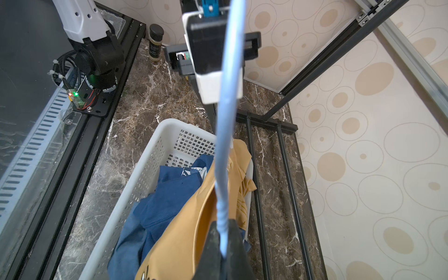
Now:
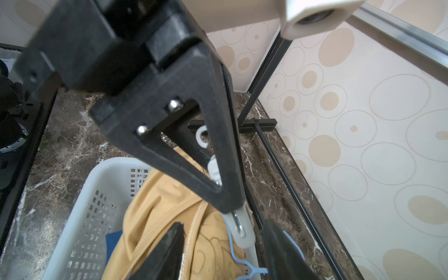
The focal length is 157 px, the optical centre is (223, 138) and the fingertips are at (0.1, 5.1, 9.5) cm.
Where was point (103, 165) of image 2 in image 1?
[167, 121]
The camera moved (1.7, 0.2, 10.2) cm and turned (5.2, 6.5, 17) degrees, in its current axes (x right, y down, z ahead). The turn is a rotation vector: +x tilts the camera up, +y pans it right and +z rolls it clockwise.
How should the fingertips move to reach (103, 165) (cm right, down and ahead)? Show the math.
In image 1: (167, 121)
Lens distortion: small
With the camera's turn undone = (167, 121) rotated by (-5.2, -6.5, -17) degrees = (146, 155)
Shift in x = 146 - 103 = 43 px
Pixels from centre = 146 - 223 = -77 px
Depth = (focal length · move right - pixels from centre · move ahead) / shift = (157 · 1.7 - (-77) · 10.2) / 43 = (266.9 - (-785.4)) / 43 = 1052.3 / 43 = 24.5 cm
Right of the camera ≈ -18.8 cm
Down from the camera ≈ 3.8 cm
From the fingertips = (right, down, depth) - fingertips = (-18.8, 3.8, 24.5) - (0.1, 5.1, 9.5) = (-18.9, -1.3, 15.0) cm
Between the fingers? no
